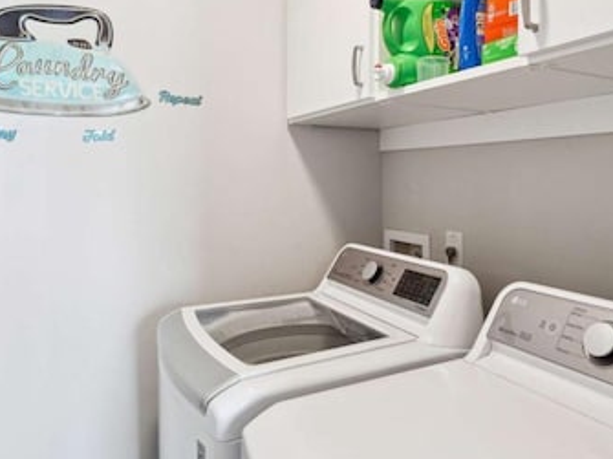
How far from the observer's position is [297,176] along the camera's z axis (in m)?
1.87

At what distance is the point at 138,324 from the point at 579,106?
1449mm

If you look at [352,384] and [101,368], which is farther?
[101,368]

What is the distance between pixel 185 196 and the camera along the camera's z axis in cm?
171

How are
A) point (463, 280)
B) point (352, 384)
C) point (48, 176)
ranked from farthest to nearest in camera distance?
point (48, 176)
point (463, 280)
point (352, 384)

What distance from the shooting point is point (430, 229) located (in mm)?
1736

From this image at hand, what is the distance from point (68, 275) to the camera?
160 centimetres

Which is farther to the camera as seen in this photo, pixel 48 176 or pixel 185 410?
pixel 48 176

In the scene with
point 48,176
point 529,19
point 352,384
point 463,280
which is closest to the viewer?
point 529,19

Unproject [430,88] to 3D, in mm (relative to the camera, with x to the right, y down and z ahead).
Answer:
(298, -335, 1118)

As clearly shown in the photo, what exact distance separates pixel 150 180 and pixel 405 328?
0.94 metres

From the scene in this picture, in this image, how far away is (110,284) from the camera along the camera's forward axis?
1.65 meters

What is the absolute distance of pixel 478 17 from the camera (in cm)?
103

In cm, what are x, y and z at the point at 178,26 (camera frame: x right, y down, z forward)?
(-42, -68, 164)

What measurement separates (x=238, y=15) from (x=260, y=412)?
134cm

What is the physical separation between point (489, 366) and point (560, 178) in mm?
548

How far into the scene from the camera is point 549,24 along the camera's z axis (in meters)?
0.76

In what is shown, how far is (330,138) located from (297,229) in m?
0.38

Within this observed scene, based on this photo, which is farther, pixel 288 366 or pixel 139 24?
pixel 139 24

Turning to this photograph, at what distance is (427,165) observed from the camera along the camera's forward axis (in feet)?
5.72

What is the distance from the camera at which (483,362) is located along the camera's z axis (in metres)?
1.07

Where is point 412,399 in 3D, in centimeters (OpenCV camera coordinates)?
(20, 31, 93)

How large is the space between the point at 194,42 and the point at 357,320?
3.47ft
